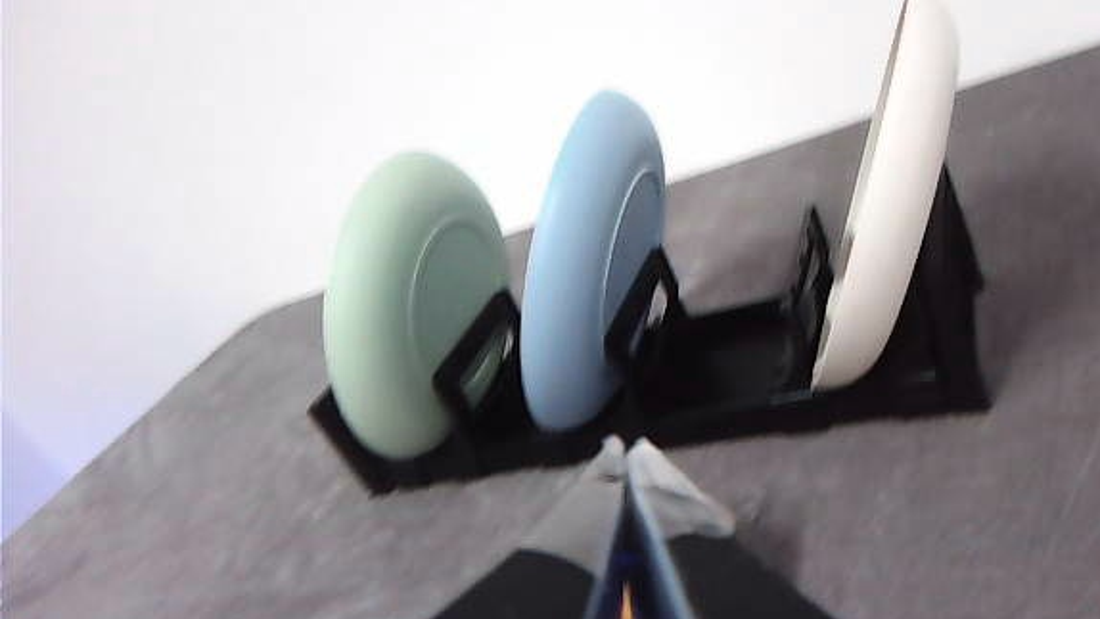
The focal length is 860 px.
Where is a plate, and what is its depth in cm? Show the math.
Position in the image: (602, 209)
Endpoints: (543, 428), (635, 105)
Apparent span = √((635 - 543)² + (428 - 105)²) = 336 px
Physical span ≈ 17.8 cm
Depth = focal length · physical span / apparent span = 860 · 17.8 / 336 = 45.6 cm
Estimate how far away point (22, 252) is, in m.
1.110
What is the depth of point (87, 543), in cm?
73.6
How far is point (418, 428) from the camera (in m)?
0.510
